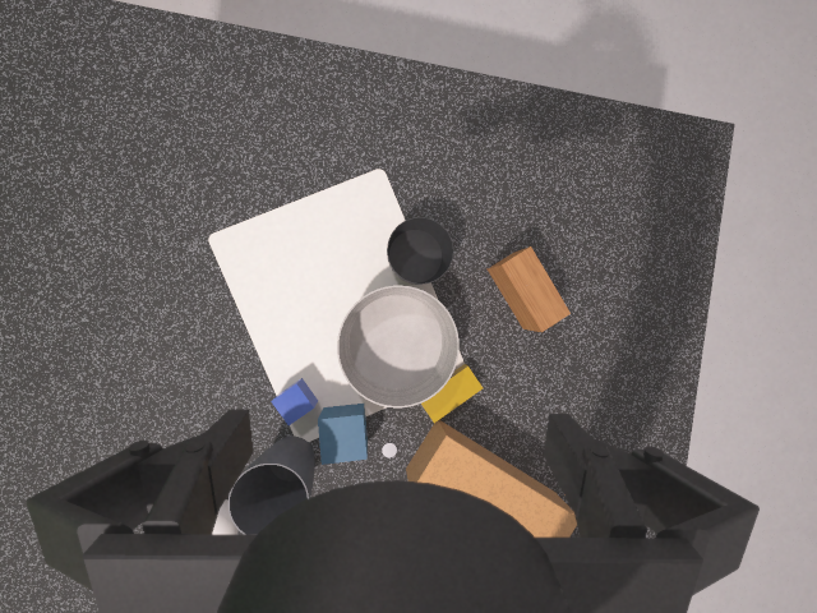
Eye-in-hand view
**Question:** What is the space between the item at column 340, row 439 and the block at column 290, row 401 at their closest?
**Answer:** 0.011 m

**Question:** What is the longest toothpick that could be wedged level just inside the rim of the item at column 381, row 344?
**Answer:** 0.137 m

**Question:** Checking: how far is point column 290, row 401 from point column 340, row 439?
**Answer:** 0.075 m

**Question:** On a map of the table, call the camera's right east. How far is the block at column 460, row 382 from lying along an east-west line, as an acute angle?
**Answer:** 34 deg

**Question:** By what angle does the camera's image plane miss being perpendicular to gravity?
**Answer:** 5 deg

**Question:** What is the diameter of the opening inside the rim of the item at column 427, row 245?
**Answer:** 0.076 m

